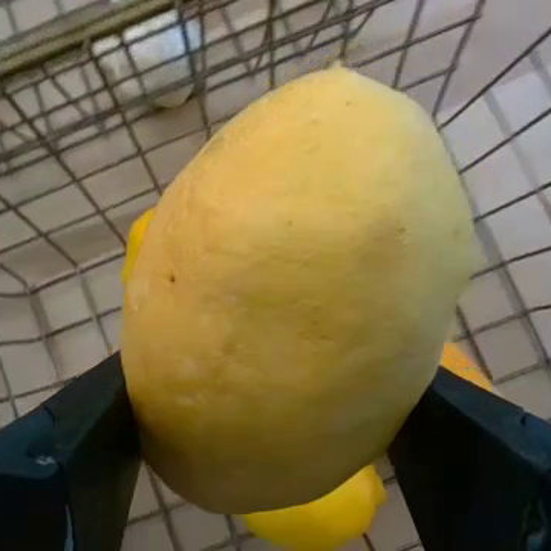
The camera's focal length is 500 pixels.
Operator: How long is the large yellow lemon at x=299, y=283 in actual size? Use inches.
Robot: about 2.9 in
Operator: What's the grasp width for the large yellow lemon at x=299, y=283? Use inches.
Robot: about 1.9 in
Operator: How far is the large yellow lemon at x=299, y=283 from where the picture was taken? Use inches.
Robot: about 2.6 in
